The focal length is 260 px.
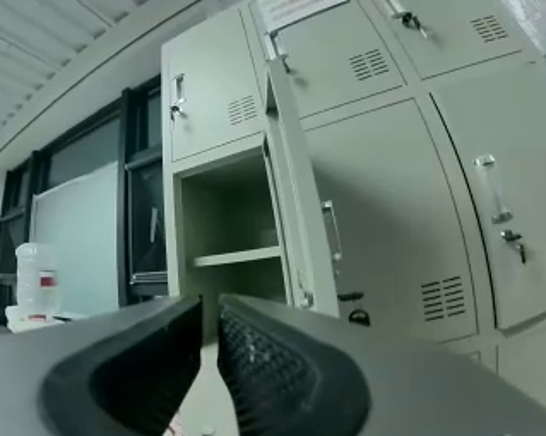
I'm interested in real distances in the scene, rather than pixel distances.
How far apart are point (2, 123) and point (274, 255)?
3518 millimetres

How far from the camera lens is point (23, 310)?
3.500ft

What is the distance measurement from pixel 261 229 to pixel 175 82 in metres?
0.57

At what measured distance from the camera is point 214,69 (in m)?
0.59

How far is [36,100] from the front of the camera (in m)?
1.64

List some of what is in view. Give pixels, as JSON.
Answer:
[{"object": "door", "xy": [293, 176]}]

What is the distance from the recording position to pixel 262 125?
54.0cm

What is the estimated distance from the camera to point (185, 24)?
1293 millimetres

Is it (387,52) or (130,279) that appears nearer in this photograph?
(387,52)

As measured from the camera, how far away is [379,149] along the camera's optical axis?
1.523 ft

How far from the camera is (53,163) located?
2122mm

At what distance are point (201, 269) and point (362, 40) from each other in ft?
2.16

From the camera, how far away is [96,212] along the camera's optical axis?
171.5 centimetres

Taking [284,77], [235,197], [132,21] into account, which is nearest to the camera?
[284,77]

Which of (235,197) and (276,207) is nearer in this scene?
(276,207)

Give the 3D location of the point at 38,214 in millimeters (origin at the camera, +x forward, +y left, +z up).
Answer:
(2014, 2387, -79)

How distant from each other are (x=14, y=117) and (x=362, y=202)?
10.999 ft

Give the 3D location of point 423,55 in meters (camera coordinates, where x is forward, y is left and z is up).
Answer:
(0.446, -0.323, 0.306)
